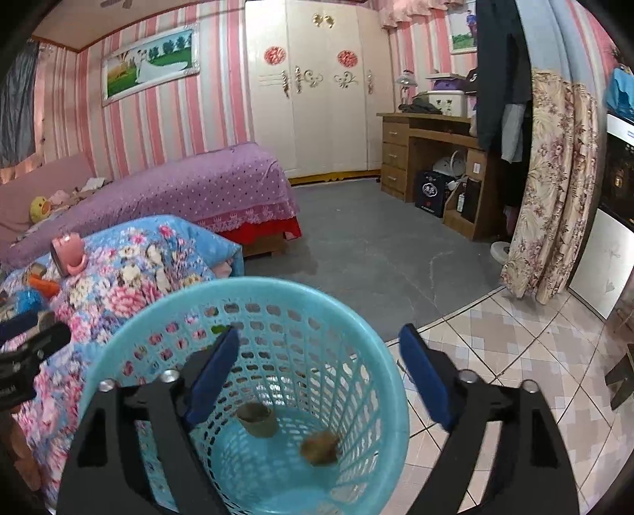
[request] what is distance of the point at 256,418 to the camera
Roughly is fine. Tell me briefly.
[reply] Close to 0.27 metres.
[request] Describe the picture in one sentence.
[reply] A gripper's two dark jaws are near a light blue basket holding two small brownish objects, in a bedroom with pink striped walls, a purple-covered bed, a wardrobe and a wooden desk.
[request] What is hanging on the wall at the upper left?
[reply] A framed landscape picture
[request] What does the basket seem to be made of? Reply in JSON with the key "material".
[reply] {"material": "plastic"}
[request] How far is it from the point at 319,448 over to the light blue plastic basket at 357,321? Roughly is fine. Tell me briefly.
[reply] I get 0.22 metres.
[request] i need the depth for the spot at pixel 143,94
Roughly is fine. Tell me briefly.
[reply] The depth is 1.79 metres.
